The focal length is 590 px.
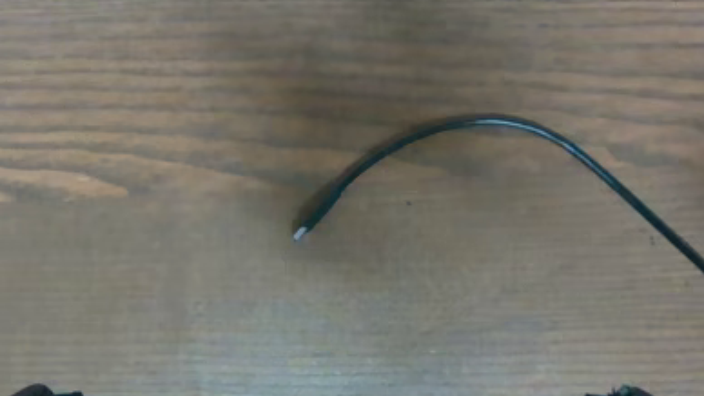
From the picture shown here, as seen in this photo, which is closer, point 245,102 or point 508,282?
point 508,282

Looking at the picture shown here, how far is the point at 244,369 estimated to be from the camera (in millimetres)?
277

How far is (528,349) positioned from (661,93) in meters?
0.145

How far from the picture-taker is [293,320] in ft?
0.923

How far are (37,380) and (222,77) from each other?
0.579ft

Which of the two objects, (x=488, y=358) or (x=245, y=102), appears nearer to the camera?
(x=488, y=358)

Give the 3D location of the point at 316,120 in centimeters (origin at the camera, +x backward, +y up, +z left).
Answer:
(-30.2, 3.9, 1.8)

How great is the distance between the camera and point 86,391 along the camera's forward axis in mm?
276

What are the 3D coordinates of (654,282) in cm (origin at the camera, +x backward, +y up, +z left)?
(-28.1, -4.0, -14.3)

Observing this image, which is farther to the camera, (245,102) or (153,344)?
(245,102)

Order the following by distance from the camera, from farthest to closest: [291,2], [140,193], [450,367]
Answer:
[291,2], [140,193], [450,367]

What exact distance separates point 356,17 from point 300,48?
3.4 cm

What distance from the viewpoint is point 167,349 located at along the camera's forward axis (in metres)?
0.280

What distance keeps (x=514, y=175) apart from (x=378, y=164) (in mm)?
67

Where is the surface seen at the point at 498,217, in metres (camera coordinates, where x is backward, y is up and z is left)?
(-0.289, -0.009, -0.071)

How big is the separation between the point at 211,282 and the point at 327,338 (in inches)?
2.48

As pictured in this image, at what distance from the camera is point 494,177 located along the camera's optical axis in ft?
0.963

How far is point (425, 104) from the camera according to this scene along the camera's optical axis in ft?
0.993

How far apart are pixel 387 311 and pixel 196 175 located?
0.384 feet

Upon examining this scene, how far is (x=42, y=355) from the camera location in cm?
28.1

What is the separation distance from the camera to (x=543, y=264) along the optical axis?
284mm

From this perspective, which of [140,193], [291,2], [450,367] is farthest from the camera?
[291,2]

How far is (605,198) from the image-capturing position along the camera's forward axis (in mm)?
290
